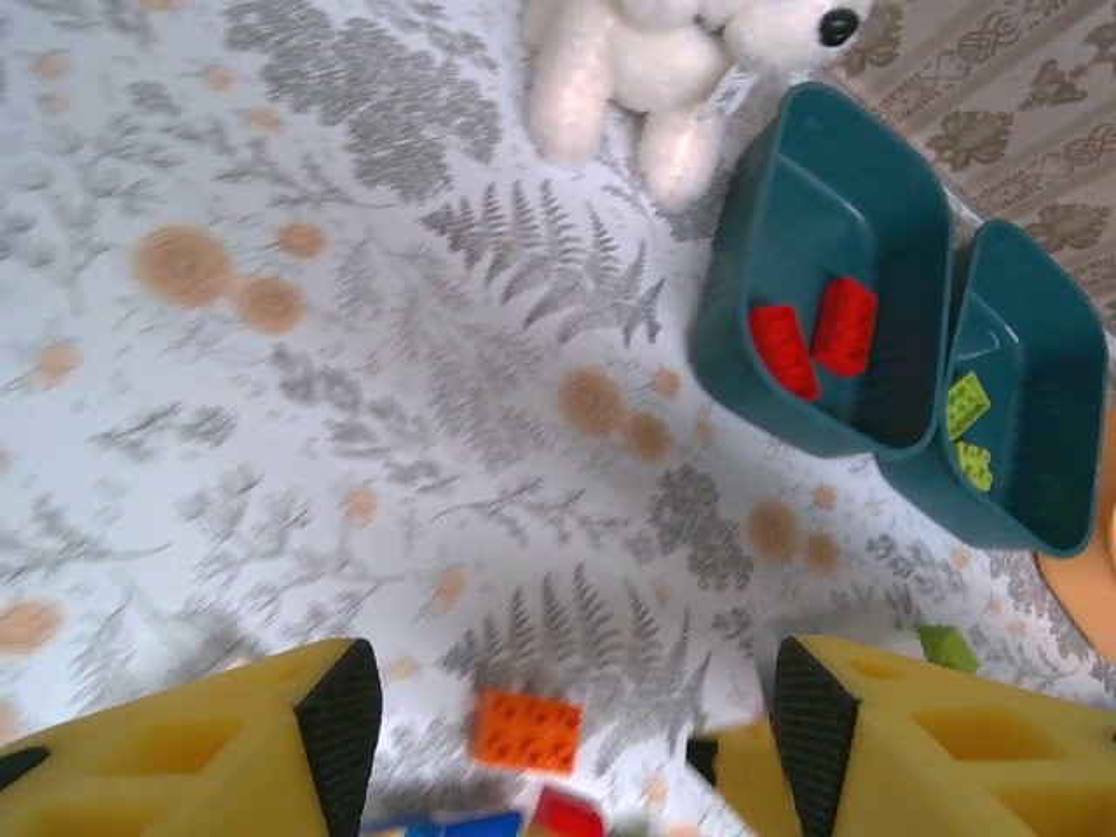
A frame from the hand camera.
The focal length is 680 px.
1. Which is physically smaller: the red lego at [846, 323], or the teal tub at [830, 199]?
the red lego
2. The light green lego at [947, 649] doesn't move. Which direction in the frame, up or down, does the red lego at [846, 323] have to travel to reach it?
down
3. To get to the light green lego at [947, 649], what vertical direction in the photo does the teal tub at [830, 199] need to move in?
down
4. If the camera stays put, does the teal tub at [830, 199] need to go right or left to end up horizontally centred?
left
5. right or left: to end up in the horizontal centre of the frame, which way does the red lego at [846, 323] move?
left
